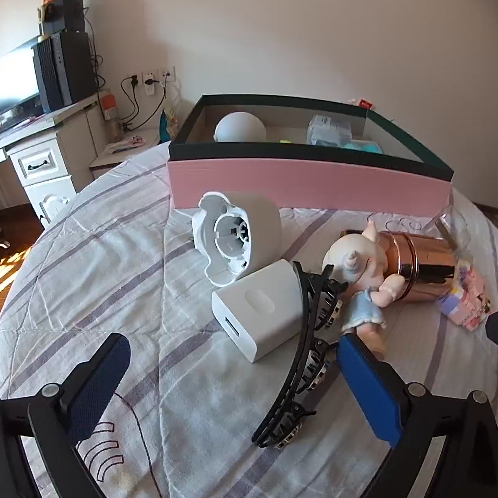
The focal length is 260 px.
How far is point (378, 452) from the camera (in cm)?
8.4
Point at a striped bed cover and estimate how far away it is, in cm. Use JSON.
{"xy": [103, 279], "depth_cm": 16.2}
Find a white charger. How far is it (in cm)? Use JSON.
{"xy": [258, 309], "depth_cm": 12.5}
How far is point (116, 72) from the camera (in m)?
0.977
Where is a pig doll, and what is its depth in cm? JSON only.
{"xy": [363, 279], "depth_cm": 12.0}
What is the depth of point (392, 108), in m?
1.111
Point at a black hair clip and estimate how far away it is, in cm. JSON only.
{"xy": [300, 359], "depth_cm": 10.3}
